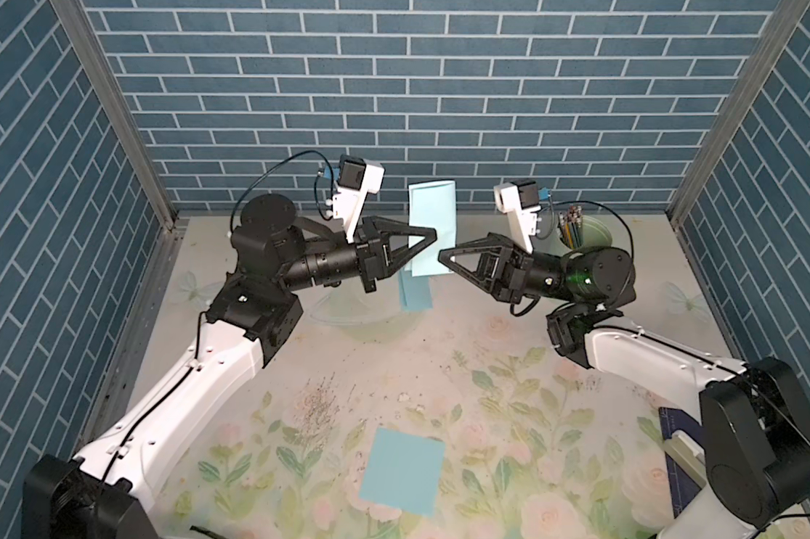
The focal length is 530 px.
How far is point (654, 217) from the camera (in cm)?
125.5
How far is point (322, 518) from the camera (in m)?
0.818
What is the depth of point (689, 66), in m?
0.994
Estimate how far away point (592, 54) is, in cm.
96.7
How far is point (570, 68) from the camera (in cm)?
99.2
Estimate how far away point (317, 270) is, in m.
0.603
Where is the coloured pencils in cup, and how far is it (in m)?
(569, 223), 0.981 m
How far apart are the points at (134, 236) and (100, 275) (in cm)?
15.0
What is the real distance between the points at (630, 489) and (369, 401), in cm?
44.7
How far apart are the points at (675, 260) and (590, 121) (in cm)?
37.0
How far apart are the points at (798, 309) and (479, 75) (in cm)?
68.1
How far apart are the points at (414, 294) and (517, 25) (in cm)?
52.9
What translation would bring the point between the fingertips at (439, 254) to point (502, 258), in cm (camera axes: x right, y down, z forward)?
7.7, 0.5, -0.7
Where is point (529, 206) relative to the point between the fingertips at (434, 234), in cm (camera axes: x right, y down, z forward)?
11.6, -3.5, 0.6
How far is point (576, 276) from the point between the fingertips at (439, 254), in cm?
16.6
